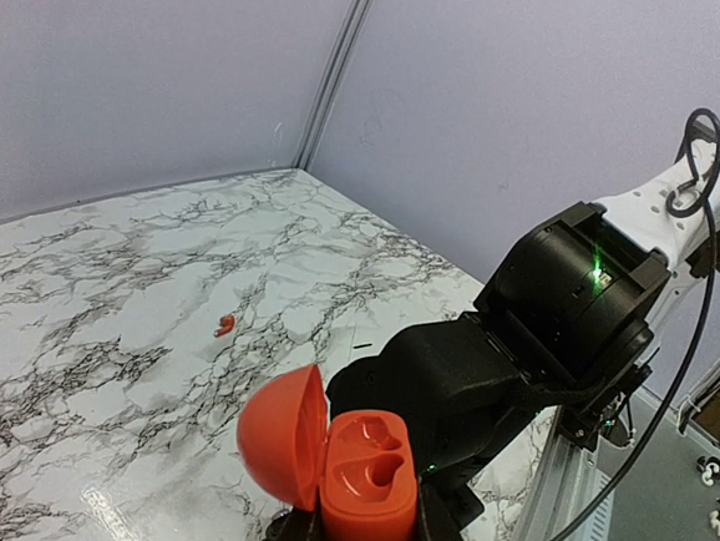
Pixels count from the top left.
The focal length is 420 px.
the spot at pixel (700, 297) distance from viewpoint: 586 millimeters
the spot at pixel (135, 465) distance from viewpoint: 282 millimeters
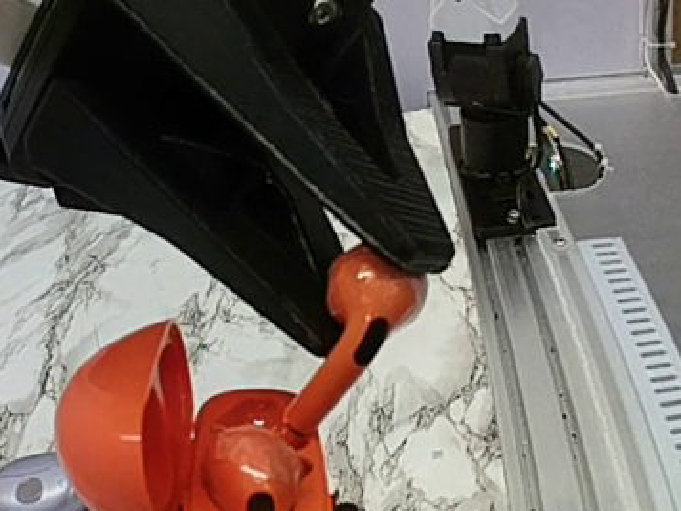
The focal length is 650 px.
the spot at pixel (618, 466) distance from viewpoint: 323 millimeters
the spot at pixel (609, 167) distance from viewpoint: 568 millimeters
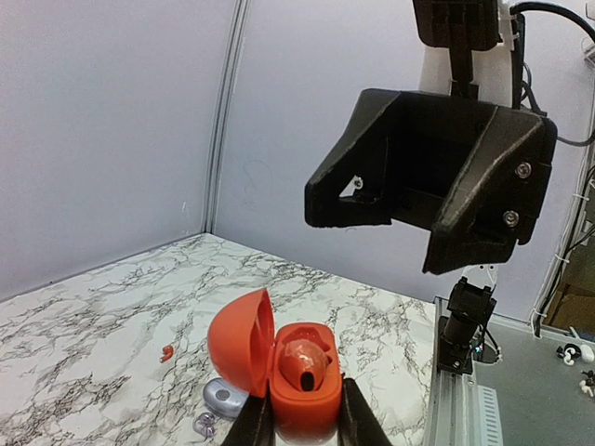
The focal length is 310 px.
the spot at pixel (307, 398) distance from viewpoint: 73 millimeters
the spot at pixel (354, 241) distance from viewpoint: 829 millimeters
